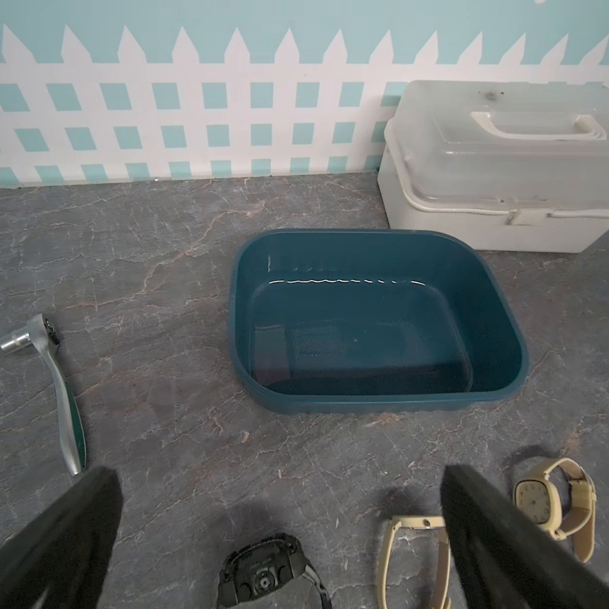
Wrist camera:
Prompt: Looking at the wrist camera feed, what's the up/down separation between the black watch @ column 269, row 563 and the gripper's pointing line in inches? Answer in a sentence.
Response: The up/down offset of the black watch @ column 269, row 563 from the tool axis, in the end effector's frame, is 5.7 inches down.

Prompt: how far is the black watch @ column 269, row 563 in front of gripper along the direction its pointing
Answer in inches. Answer in a sentence.
Response: Depth-wise, along the approach, the black watch @ column 269, row 563 lies in front of the fingers by 2.1 inches.

Prompt: how much distance between gripper fingers and the tan watch @ column 536, row 493
Answer in inches. Answer in a sentence.
Response: The distance from the fingertips to the tan watch @ column 536, row 493 is 11.0 inches.

Prompt: Is the dark teal storage box @ column 370, row 320 still farther away than 13 inches along the line the tool tip is pointing? Reply YES or NO.
Response: NO

Prompt: Would you say the dark teal storage box @ column 370, row 320 is left or right of the gripper? Answer in a sentence.
Response: From the hand's current position, the dark teal storage box @ column 370, row 320 is to the right.

